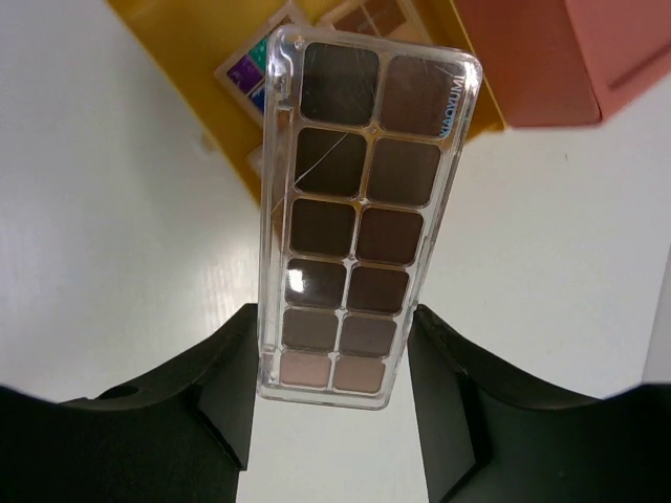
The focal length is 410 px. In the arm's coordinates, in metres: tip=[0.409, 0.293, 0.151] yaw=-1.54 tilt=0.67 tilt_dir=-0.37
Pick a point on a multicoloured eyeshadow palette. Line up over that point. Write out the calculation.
Multicoloured eyeshadow palette: pixel (369, 112)
Spot straight below the gripper: (335, 316)
Offset right in the picture ≈ 0.001 m
Offset up in the picture ≈ 0.067 m
Picture right, in the arm's axes = (cos(yaw), sin(yaw)) = (cos(-1.54), sin(-1.54)) = (0.031, -1.000)
Picture up, in the arm's axes = (-sin(yaw), cos(yaw)) = (1.000, 0.031)
Move = offset right * picture right + offset up * picture up = 0.001 * (0.031, -1.000) + 0.067 * (1.000, 0.031) = (0.067, 0.001) m
Target = tip + move = (0.409, 0.293) + (0.067, 0.001) = (0.476, 0.294) m
Distance to move = sqrt(0.067^2 + 0.001^2) = 0.067 m
Lined up to begin with (within 0.02 m)? 0.067 >= 0.02, so no
